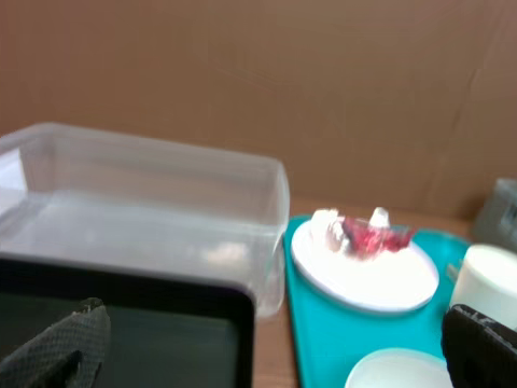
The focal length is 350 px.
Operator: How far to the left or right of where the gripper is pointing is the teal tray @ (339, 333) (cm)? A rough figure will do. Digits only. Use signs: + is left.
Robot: -6
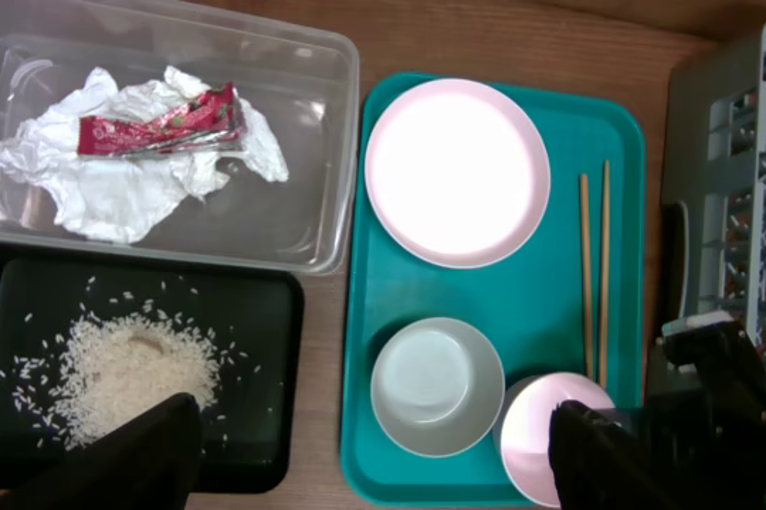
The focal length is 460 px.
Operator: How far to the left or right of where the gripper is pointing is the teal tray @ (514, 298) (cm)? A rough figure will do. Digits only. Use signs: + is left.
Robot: -14
